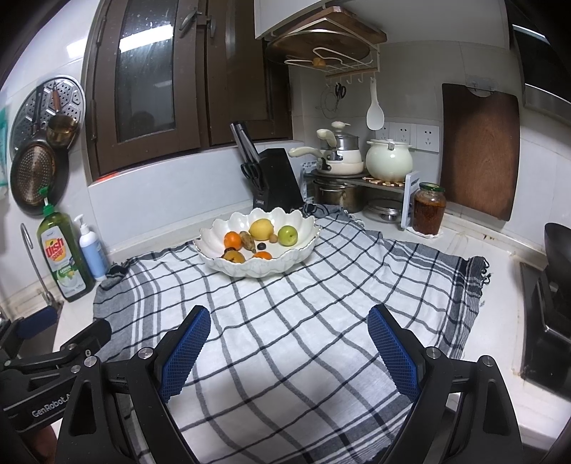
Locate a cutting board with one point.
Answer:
(480,154)

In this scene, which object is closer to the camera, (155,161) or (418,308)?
(418,308)

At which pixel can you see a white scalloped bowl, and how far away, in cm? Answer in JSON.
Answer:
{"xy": [214, 234], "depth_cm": 54.4}

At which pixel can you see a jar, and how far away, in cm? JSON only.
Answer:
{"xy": [429, 209], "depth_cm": 52.8}

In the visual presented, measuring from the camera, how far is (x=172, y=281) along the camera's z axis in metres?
0.440

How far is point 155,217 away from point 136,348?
0.416 m

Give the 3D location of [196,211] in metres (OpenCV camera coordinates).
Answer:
(-0.290, -0.107, 0.645)

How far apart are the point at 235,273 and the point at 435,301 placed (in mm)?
379

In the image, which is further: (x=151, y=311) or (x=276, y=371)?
(x=151, y=311)

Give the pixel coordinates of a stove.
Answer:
(546, 321)

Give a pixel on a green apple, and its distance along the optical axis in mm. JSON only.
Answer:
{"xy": [287, 235], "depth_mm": 521}

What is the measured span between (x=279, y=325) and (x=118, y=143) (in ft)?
2.140

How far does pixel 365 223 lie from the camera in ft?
2.200

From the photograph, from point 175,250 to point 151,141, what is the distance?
1.101 ft

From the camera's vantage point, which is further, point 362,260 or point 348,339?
point 362,260

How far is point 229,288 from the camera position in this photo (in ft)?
1.359

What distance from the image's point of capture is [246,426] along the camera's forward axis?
181mm

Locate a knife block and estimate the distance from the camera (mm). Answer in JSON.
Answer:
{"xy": [277, 182], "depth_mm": 654}

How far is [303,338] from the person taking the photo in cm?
30.0

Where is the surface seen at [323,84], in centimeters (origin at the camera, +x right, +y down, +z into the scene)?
(13.7, -63.8, 69.2)

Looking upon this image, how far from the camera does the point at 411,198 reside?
22.03 inches

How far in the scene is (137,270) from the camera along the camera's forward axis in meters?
0.482

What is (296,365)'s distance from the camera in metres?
0.258
